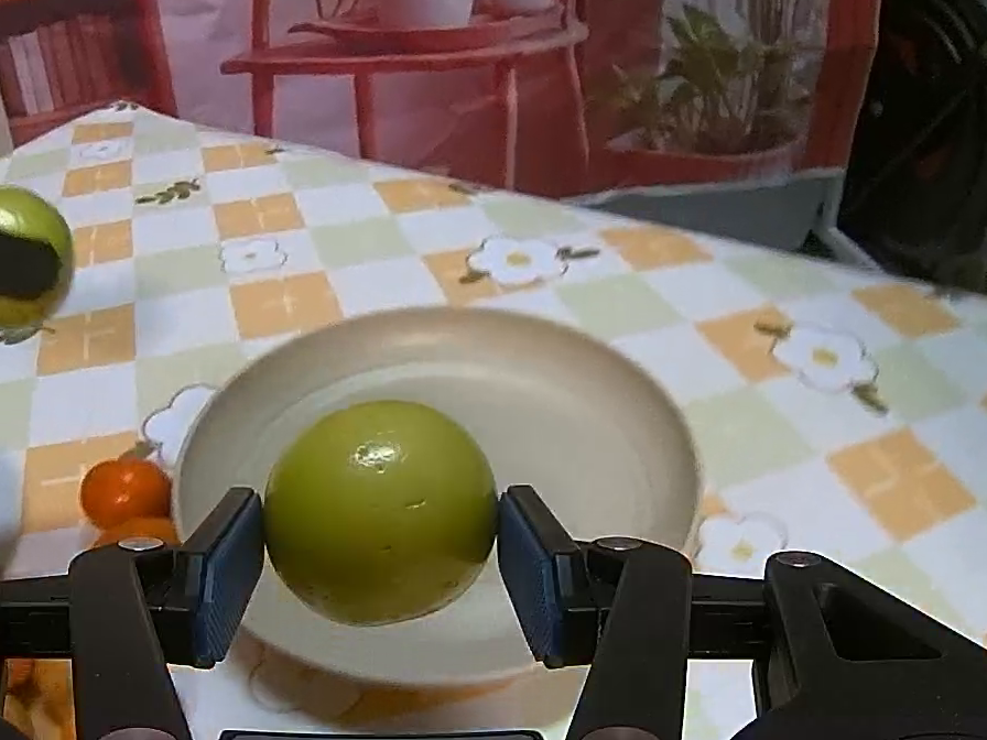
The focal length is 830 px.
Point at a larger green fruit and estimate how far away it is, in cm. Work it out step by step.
Position in the image: (384, 497)
Endpoints: (376, 402), (383, 623)
Size in pixels = sqrt((383 - 376)^2 + (623 - 402)^2) = 221 px
True size ≈ 3.8 cm
Distance = focal length * true size / size in pixels = 830 * 3.8 / 221 = 14.3 cm
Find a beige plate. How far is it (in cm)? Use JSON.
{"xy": [562, 417], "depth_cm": 34.2}
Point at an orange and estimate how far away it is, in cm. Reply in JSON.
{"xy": [121, 491], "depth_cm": 29.1}
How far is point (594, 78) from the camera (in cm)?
103.8
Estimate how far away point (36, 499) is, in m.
0.328
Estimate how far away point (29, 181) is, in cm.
61.0
